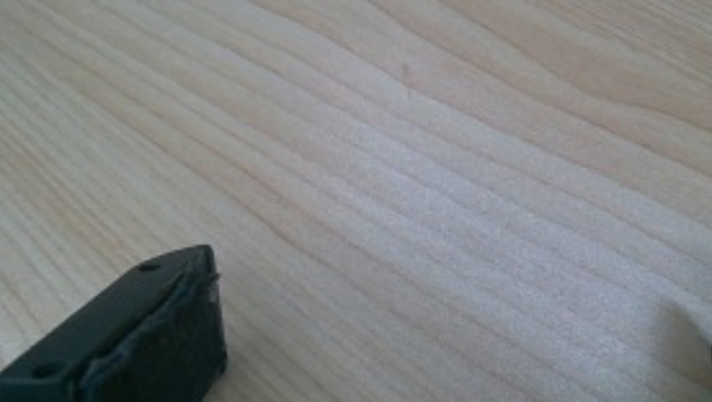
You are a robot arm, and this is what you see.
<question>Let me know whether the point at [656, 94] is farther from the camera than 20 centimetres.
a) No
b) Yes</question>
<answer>a</answer>
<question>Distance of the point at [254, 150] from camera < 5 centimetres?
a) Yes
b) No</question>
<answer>b</answer>
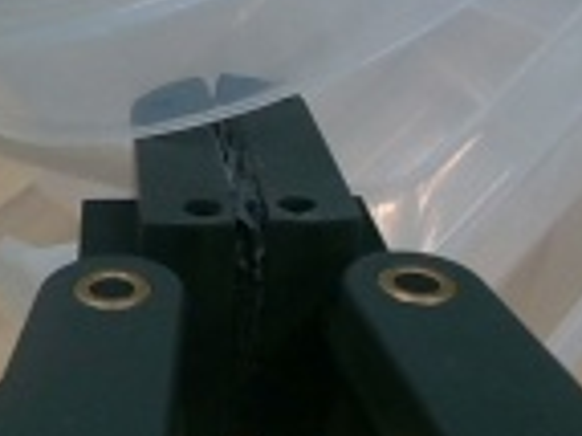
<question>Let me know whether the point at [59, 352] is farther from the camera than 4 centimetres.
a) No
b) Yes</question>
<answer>b</answer>
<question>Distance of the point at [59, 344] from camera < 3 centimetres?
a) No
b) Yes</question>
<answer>a</answer>
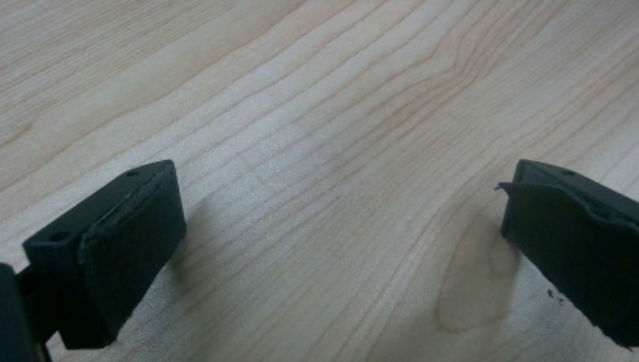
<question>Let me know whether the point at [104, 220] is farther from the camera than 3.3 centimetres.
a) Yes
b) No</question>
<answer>a</answer>
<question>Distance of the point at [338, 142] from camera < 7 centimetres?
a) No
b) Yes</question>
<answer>a</answer>
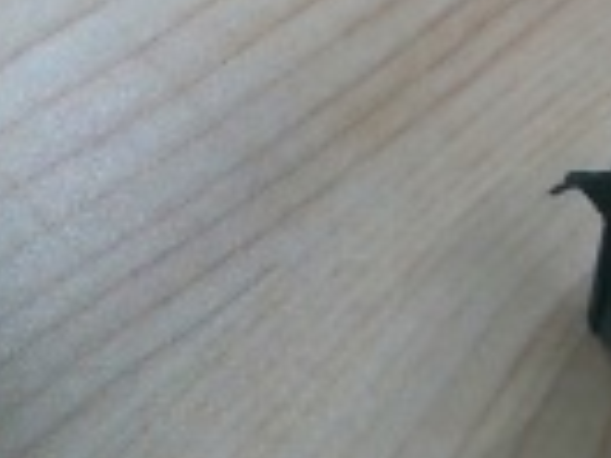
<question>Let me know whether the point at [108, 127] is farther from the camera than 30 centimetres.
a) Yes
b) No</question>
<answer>b</answer>
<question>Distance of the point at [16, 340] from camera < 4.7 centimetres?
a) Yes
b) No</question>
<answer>b</answer>
